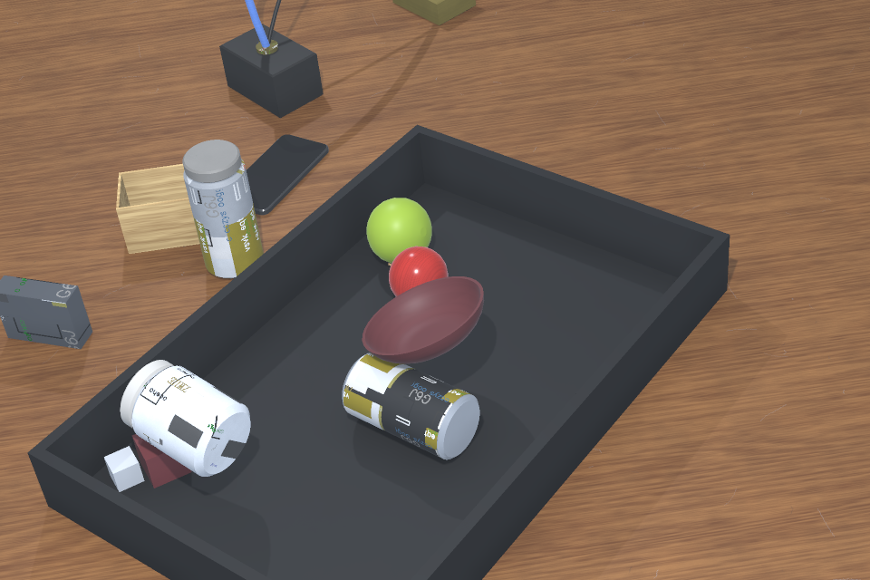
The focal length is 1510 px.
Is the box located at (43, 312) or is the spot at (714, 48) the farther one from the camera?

The spot at (714, 48).

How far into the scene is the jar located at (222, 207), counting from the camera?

1.60 m.

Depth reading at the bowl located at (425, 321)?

1.50 m.

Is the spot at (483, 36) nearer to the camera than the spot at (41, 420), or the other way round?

The spot at (41, 420).

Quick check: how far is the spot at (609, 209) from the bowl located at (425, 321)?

0.25 m.

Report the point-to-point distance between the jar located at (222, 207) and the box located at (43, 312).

0.22 m.

